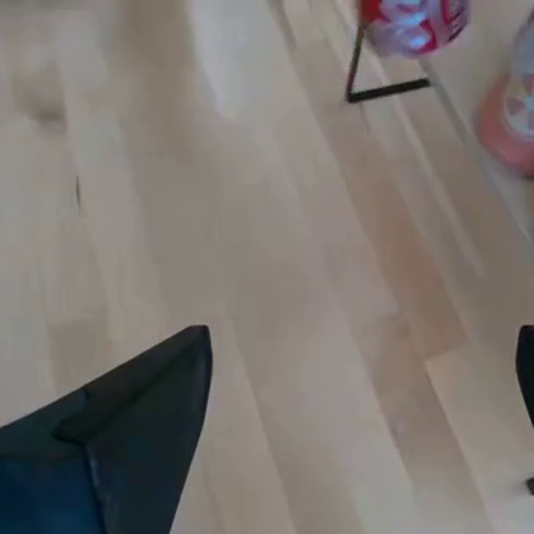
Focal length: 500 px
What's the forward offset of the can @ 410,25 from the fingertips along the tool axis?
Roughly 218 mm.

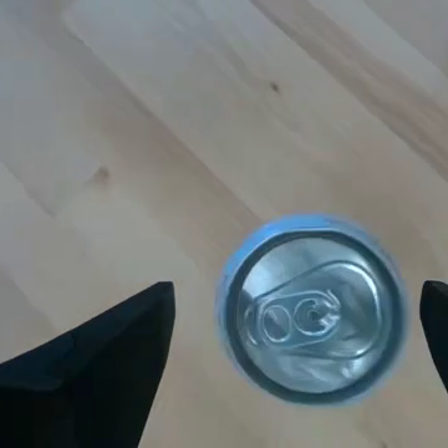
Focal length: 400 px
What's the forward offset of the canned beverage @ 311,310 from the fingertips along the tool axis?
Roughly 9 mm.

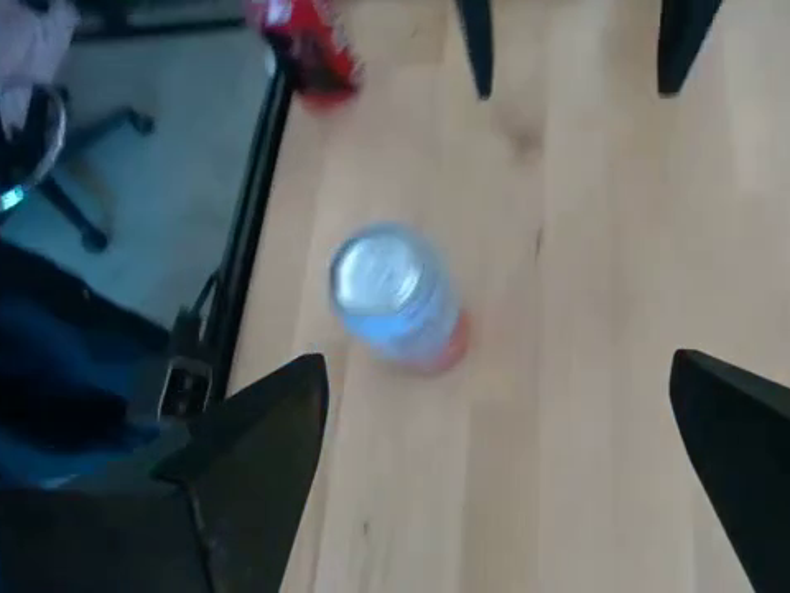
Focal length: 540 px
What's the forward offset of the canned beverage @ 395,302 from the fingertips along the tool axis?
Roughly 162 mm.

